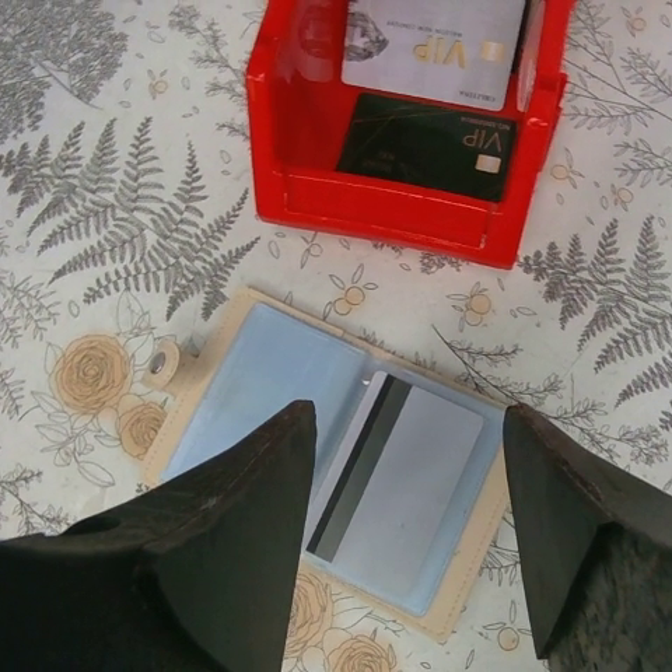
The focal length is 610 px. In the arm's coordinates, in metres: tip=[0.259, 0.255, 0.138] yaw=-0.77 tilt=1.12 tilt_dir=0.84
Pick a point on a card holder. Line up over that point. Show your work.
Card holder: at (408, 483)
Spot straight below the gripper: (431, 451)
Error right in the image ≈ -0.010 m
Error up in the image ≈ -0.014 m
Image right, in the arm's axes = (cos(yaw), sin(yaw)) = (cos(-0.77), sin(-0.77)) = (0.718, -0.696)
Image up, in the arm's axes = (-sin(yaw), cos(yaw)) = (0.696, 0.718)
Move = error right × image right + error up × image up = -0.010 × (0.718, -0.696) + (-0.014) × (0.696, 0.718) = (-0.017, -0.003) m
Goal = tip + move = (0.259, 0.255) + (-0.017, -0.003) = (0.242, 0.252) m
Length of the move = √((-0.017)² + (-0.003)²) = 0.017 m
Lined up before moving (within 0.02 m)? 0.017 < 0.02, so yes
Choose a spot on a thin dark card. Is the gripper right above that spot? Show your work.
Thin dark card: at (424, 146)
Spot straight below the gripper: (431, 451)
Error right in the image ≈ -0.001 m
Error up in the image ≈ 0.153 m
Image right, in the arm's axes = (cos(yaw), sin(yaw)) = (cos(-0.77), sin(-0.77)) = (0.718, -0.696)
Image up, in the arm's axes = (-sin(yaw), cos(yaw)) = (0.696, 0.718)
Move = error right × image right + error up × image up = -0.001 × (0.718, -0.696) + 0.153 × (0.696, 0.718) = (0.106, 0.111) m
Goal = tip + move = (0.259, 0.255) + (0.106, 0.111) = (0.365, 0.366) m
Length of the move = √(0.106² + 0.111²) = 0.153 m
Lined up (within 0.02 m)? 0.153 ≥ 0.02, so no
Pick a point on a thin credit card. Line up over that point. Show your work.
Thin credit card: at (429, 48)
Spot straight below the gripper: (431, 451)
Error right in the image ≈ 0.001 m
Error up in the image ≈ 0.199 m
Image right, in the arm's axes = (cos(yaw), sin(yaw)) = (cos(-0.77), sin(-0.77)) = (0.718, -0.696)
Image up, in the arm's axes = (-sin(yaw), cos(yaw)) = (0.696, 0.718)
Move = error right × image right + error up × image up = 0.001 × (0.718, -0.696) + 0.199 × (0.696, 0.718) = (0.139, 0.142) m
Goal = tip + move = (0.259, 0.255) + (0.139, 0.142) = (0.398, 0.397) m
Length of the move = √(0.139² + 0.142²) = 0.199 m
Lined up before moving (within 0.02 m)? 0.199 ≥ 0.02, so no
